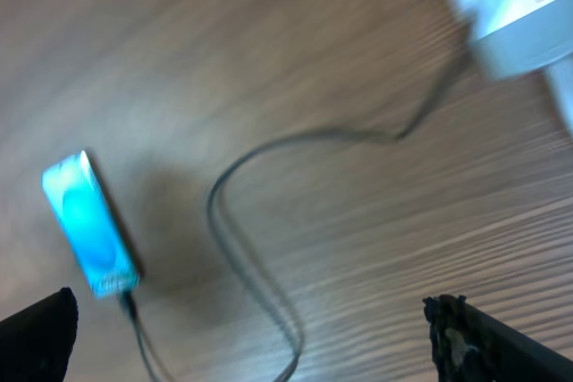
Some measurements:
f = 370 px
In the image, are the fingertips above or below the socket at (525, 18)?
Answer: below
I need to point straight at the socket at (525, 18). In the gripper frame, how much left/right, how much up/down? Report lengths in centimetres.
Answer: right: 16.0, up: 6.6
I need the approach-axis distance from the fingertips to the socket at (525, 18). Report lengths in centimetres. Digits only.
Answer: 16.5
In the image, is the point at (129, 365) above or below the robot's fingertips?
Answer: below
